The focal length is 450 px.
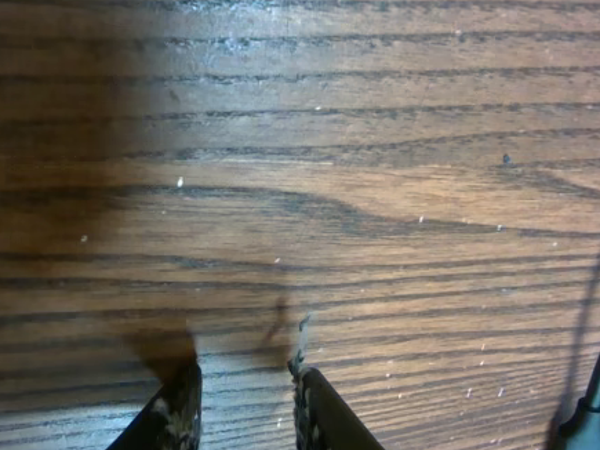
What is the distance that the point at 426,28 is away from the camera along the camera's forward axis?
0.293ft

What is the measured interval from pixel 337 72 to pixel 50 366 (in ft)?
0.26

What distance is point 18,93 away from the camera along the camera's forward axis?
6.4 cm

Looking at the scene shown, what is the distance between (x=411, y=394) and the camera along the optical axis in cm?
12.4

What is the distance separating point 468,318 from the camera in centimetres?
12.3

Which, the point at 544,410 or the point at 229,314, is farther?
the point at 544,410

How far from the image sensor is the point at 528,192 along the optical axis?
0.12 metres

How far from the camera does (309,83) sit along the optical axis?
0.08 metres

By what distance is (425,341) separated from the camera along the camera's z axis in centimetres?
11.9

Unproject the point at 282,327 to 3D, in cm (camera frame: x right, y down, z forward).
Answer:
(-0.4, 2.3, 9.9)

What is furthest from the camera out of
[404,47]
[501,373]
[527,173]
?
[501,373]

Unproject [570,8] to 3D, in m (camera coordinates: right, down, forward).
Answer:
(0.058, -0.046, 0.102)

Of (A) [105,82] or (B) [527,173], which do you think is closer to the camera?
(A) [105,82]

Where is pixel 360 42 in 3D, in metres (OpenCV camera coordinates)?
(0.011, -0.034, 0.085)

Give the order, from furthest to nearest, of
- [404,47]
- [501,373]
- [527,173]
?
[501,373] → [527,173] → [404,47]

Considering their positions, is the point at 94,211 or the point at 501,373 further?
the point at 501,373

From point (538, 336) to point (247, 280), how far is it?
0.311 feet

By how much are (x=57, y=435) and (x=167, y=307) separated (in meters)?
0.04

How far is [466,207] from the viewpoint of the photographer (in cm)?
10.9

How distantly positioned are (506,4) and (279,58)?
50 millimetres

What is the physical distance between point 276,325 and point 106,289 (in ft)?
0.12

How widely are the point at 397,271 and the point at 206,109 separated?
2.30 inches

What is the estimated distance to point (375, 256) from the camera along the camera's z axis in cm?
10.3
